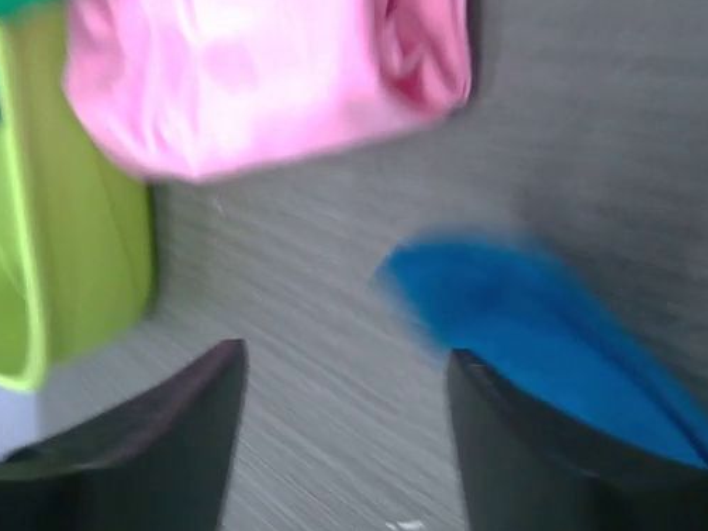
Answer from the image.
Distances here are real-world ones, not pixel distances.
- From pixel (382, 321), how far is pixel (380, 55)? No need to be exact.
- roughly 10 cm
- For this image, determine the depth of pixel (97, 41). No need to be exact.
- About 26 cm.
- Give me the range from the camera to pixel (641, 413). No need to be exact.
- Estimated at 15 cm.
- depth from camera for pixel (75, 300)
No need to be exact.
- Its depth is about 29 cm.
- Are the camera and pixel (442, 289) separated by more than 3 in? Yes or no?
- Yes.
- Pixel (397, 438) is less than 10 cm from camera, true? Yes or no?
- No.
